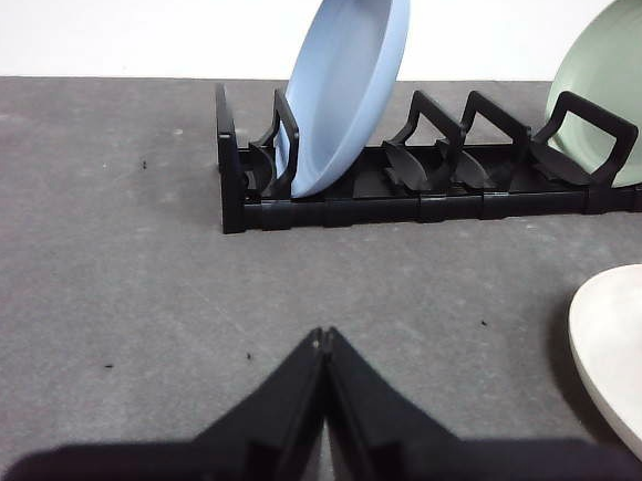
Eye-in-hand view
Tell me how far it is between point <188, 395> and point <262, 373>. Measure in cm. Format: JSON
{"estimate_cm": 3.9}
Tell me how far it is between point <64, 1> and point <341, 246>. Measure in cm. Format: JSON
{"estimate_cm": 51.1}
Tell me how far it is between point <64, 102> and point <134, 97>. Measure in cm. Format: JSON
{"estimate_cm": 7.6}
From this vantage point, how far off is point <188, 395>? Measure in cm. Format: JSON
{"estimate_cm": 25.5}
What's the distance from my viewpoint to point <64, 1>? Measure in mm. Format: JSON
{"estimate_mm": 625}
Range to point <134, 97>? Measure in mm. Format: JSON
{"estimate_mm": 610}
